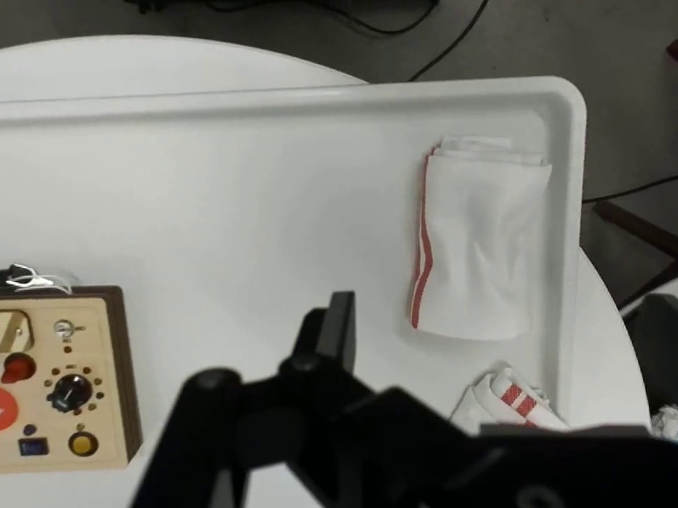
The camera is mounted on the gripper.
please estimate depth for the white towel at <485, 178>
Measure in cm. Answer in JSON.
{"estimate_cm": 41.7}

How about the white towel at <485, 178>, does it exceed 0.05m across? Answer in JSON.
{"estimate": true}

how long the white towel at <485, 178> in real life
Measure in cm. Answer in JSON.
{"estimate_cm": 16.6}

